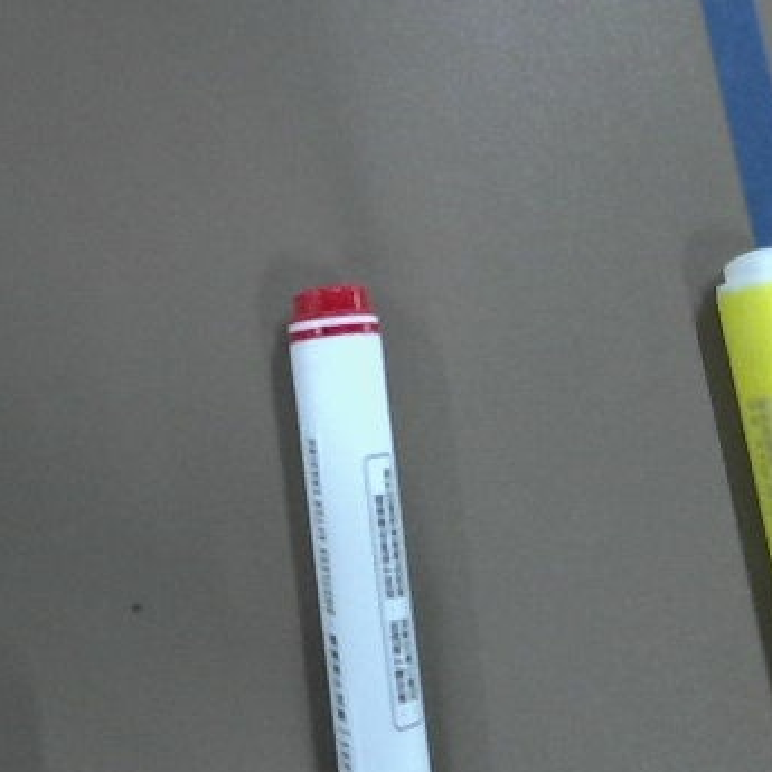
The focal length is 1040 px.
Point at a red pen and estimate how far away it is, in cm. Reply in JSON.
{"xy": [361, 607], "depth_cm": 16.8}
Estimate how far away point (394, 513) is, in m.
0.173
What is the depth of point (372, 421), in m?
0.171
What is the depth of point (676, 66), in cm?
18.9
